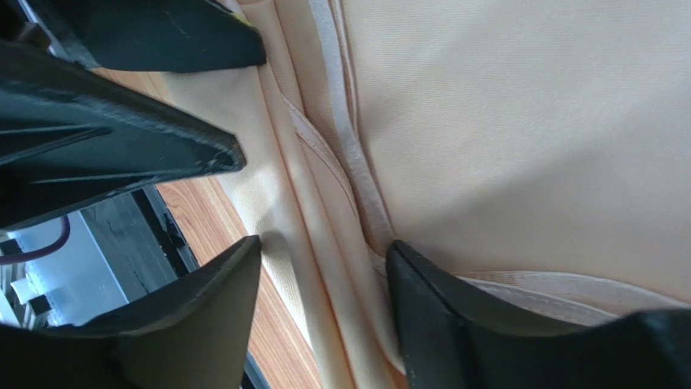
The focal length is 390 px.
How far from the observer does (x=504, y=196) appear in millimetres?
124

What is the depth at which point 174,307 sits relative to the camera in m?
0.08

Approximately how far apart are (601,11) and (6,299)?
1030mm

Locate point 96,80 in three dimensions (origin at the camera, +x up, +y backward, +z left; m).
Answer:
(0.028, -0.092, 0.061)

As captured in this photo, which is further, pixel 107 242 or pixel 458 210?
pixel 107 242

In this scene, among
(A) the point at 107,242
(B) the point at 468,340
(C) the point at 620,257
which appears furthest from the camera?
(A) the point at 107,242

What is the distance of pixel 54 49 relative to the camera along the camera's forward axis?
14.7cm

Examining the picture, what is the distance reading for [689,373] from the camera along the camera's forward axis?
3.2 centimetres

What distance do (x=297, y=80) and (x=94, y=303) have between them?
44.5cm

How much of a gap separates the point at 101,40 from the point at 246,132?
6.1 centimetres

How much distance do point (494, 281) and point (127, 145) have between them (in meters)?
0.12

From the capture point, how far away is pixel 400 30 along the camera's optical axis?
0.417 feet

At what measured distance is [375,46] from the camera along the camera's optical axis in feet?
0.44

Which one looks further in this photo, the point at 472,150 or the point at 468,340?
the point at 472,150

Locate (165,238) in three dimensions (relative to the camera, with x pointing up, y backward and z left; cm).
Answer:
(-3.4, -29.5, 14.0)

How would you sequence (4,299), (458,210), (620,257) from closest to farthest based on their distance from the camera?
(620,257) → (458,210) → (4,299)

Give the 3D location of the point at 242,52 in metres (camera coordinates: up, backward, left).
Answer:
(0.052, -0.141, 0.038)

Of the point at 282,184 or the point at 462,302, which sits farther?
the point at 282,184

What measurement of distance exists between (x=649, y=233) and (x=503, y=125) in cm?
4.7

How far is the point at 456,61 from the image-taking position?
0.12 metres

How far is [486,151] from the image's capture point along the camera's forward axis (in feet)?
0.40

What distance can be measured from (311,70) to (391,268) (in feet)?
0.27

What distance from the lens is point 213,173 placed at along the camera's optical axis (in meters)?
0.12
